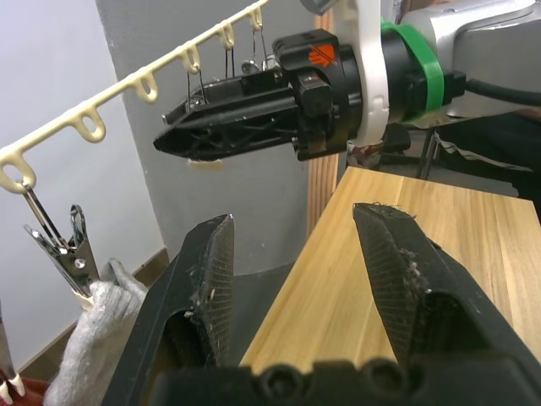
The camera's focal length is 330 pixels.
The real-world distance between the spot at (382, 211) and the spot at (441, 238) is approximately 16.6 inches.
Of the spot at (424, 238) and the spot at (343, 64), the one sitting further away is the spot at (343, 64).
The spot at (371, 48) lies at roughly 6.1 inches from the camera.
